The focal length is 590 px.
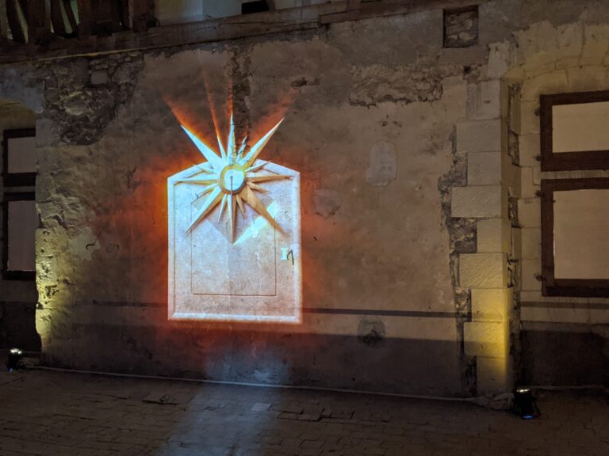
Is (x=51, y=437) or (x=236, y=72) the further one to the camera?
(x=236, y=72)

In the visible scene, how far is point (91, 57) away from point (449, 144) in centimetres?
365

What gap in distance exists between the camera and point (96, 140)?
584 cm

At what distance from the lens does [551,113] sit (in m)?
5.23

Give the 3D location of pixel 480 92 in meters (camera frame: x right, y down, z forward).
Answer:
(1.42, -1.09, 4.81)

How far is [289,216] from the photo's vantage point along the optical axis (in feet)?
17.2

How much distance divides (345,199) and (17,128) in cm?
448

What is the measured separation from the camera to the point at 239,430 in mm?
4095

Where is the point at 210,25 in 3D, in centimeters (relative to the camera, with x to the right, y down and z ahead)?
(-88, -190, 546)

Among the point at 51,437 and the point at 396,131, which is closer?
the point at 51,437

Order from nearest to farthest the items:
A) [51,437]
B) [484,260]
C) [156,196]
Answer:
1. [51,437]
2. [484,260]
3. [156,196]

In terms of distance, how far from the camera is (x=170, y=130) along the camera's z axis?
18.4ft

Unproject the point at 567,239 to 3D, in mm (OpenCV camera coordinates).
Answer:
(2259, 99, 5186)

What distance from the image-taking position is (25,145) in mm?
7078

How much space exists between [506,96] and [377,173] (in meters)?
1.24

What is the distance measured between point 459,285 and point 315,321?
1.25 meters

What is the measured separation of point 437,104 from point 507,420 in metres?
2.51

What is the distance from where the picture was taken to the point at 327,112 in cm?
517

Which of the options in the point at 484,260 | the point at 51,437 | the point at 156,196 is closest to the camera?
the point at 51,437

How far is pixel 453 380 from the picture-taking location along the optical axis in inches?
189

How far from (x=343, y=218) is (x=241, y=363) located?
5.31ft

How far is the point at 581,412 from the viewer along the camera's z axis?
14.9ft
